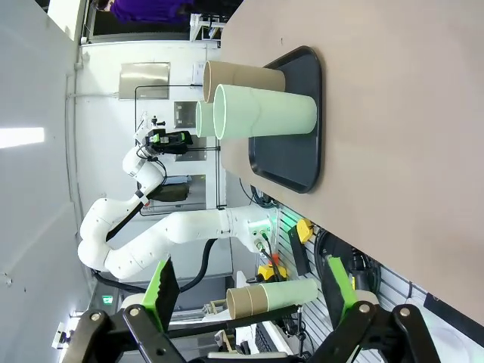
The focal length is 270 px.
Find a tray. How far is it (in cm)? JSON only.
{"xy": [290, 160], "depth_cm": 53.8}
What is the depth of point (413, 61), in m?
0.239
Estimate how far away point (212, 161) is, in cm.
447.2
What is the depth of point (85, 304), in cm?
357.8
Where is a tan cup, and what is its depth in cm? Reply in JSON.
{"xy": [219, 72], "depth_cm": 47.8}
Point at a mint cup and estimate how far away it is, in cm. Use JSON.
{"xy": [246, 113], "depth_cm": 38.9}
